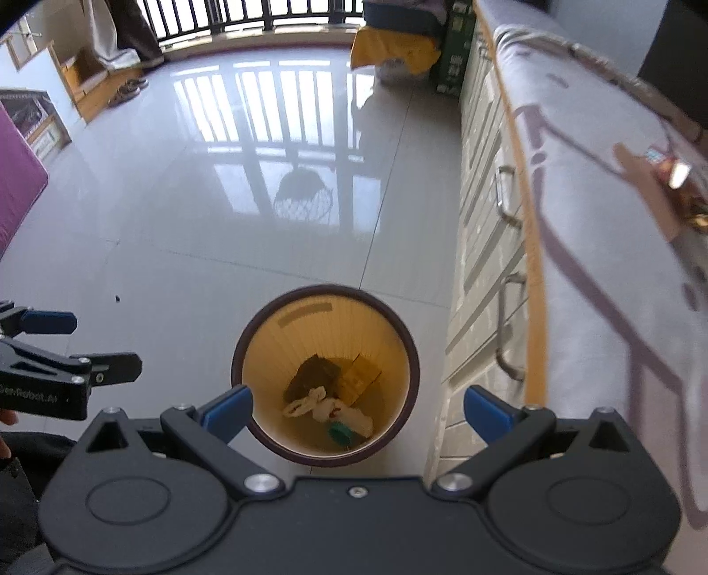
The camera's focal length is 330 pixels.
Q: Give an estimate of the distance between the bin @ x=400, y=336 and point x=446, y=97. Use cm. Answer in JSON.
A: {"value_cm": 123.1}
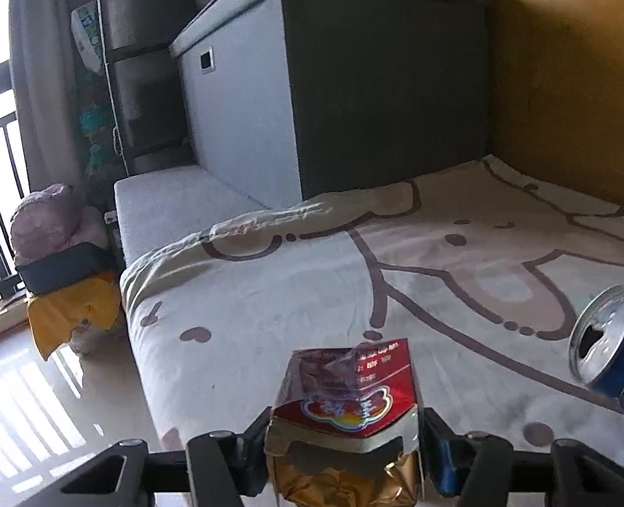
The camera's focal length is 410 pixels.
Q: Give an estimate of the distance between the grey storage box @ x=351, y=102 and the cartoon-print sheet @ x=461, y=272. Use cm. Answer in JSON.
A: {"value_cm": 26.6}
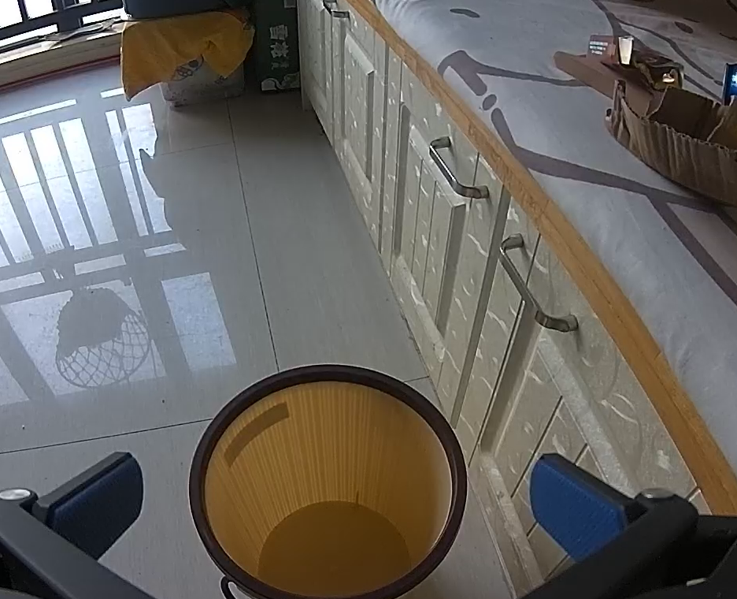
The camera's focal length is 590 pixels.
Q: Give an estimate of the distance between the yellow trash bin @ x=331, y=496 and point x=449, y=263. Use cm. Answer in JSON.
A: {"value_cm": 33.0}
